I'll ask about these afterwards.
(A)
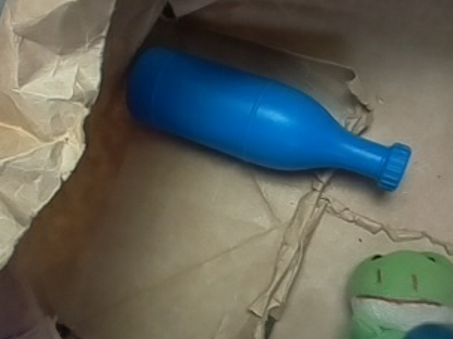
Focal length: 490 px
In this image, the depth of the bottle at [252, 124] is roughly 19 centimetres.
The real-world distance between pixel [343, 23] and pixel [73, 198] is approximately 14 centimetres.
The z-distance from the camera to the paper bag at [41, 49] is 12 centimetres.
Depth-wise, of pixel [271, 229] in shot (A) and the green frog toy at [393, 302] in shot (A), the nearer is the green frog toy at [393, 302] in shot (A).
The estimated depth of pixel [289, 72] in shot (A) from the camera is 21 centimetres.
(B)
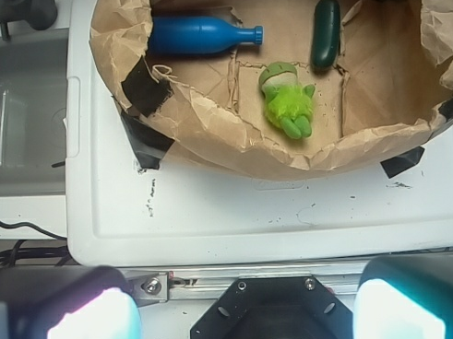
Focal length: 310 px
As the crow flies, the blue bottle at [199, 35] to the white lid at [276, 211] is 18 centimetres.
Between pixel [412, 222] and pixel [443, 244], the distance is 4 centimetres.
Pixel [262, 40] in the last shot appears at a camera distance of 29 centimetres.
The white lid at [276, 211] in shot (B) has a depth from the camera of 29 centimetres.
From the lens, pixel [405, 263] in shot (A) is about 17 centimetres away.
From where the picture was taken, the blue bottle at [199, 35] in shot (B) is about 28 centimetres away.
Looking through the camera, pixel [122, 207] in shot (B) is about 30 centimetres away.
